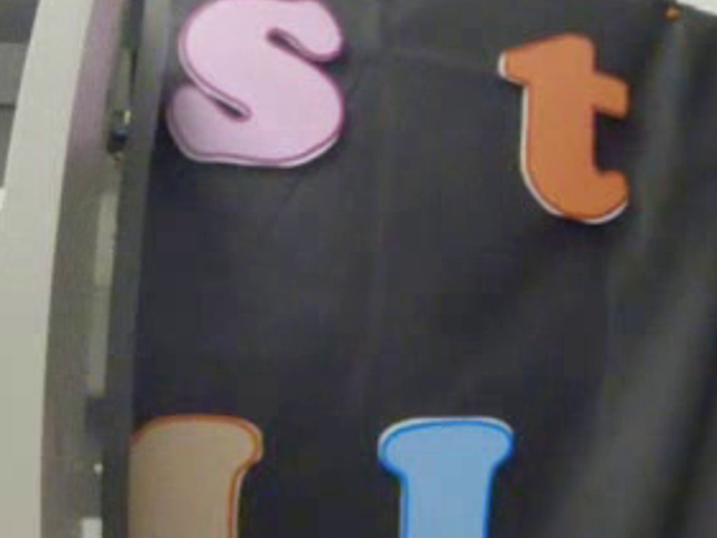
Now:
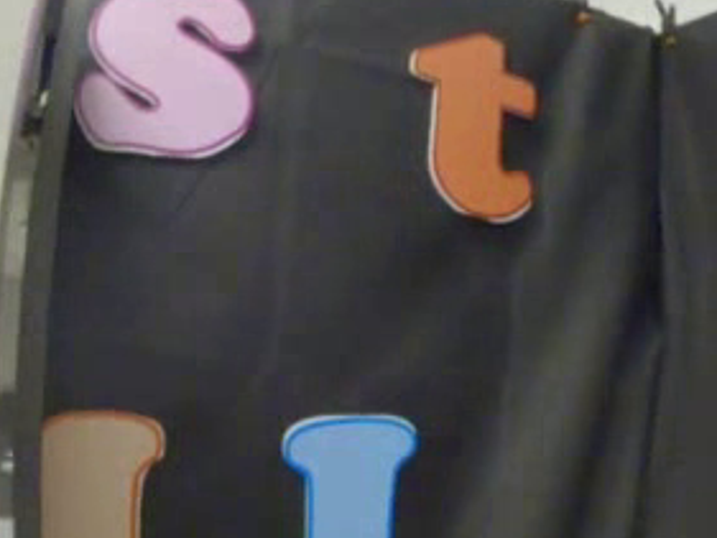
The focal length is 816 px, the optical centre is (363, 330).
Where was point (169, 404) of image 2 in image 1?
[268, 407]
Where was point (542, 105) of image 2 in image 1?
[634, 104]
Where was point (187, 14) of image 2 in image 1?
[275, 25]
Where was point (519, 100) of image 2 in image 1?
[610, 100]
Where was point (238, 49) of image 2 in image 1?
[327, 58]
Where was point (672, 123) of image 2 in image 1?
out of view
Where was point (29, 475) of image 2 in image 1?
[117, 477]
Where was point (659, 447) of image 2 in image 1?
out of view
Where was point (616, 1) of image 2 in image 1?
out of view
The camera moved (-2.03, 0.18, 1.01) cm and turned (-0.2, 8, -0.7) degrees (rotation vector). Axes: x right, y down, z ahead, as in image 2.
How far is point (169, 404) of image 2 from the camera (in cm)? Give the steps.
Same point in image 1: (268, 407)
Lens distortion: too large to triangulate
Estimated depth ≈ 78.2 cm
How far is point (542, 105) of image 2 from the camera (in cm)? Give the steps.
Same point in image 1: (634, 104)
Lens distortion: too large to triangulate
Estimated depth ≈ 108.2 cm
